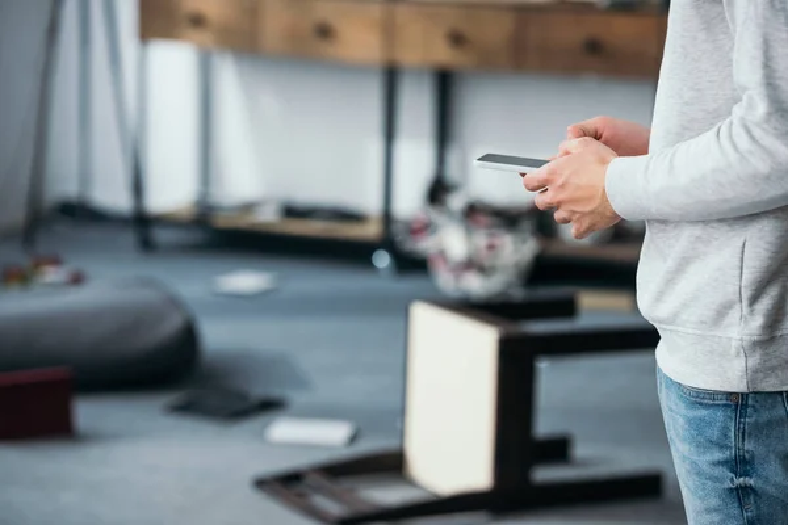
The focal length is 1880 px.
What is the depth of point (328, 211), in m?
6.23
